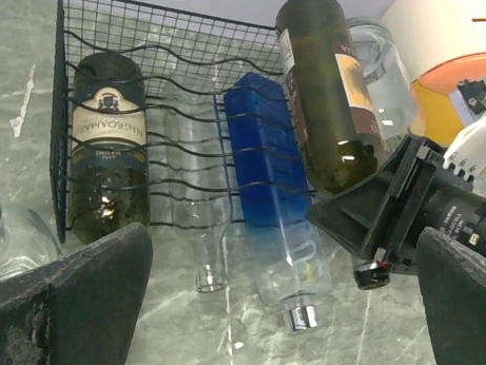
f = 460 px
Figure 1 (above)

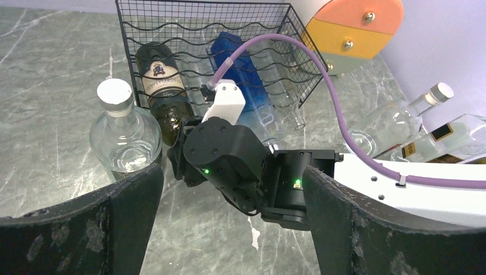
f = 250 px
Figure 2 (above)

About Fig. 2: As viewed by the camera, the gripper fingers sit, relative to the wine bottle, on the right.
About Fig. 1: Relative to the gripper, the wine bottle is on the left.
